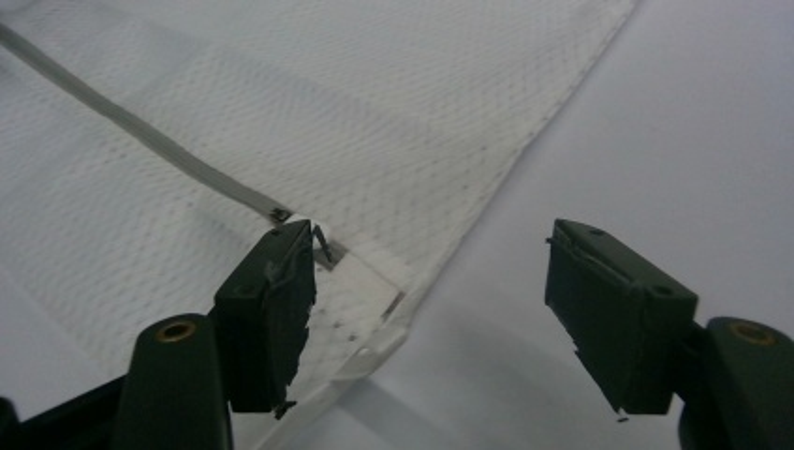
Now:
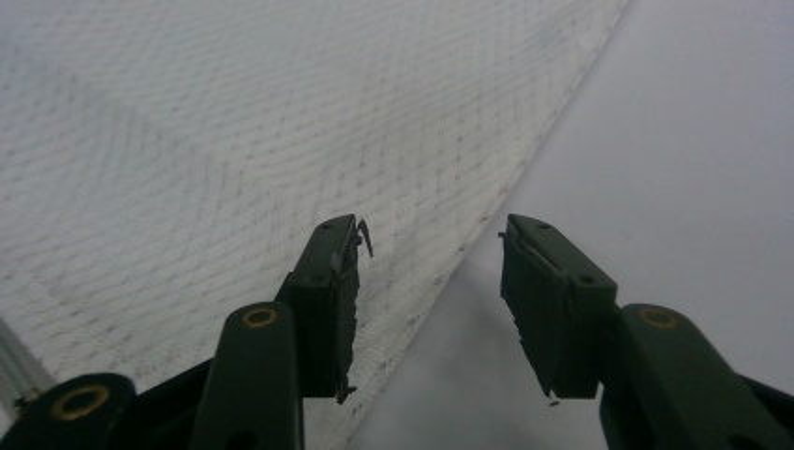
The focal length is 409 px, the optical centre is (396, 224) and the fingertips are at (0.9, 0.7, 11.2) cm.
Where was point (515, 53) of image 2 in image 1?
[561, 26]
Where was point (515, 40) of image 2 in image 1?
[562, 19]
